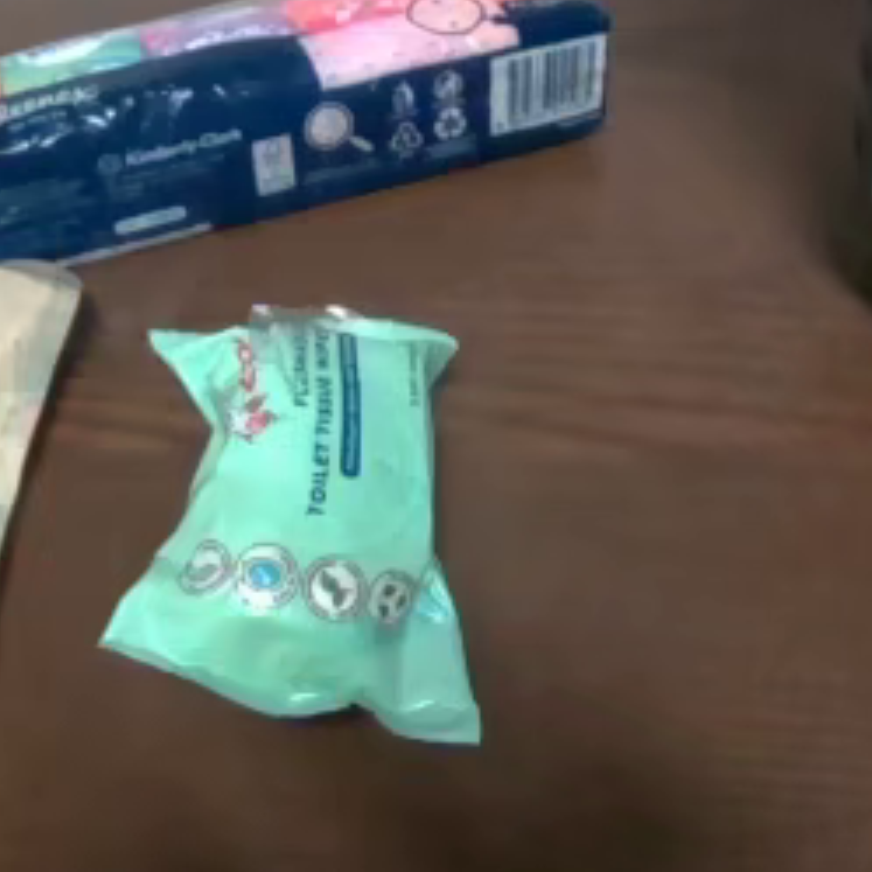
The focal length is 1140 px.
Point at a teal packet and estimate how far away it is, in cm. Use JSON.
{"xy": [285, 611], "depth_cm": 24.7}
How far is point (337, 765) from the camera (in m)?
0.255
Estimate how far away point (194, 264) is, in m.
0.406
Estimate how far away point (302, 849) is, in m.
0.241
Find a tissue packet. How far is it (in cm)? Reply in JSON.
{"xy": [229, 113], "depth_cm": 38.7}
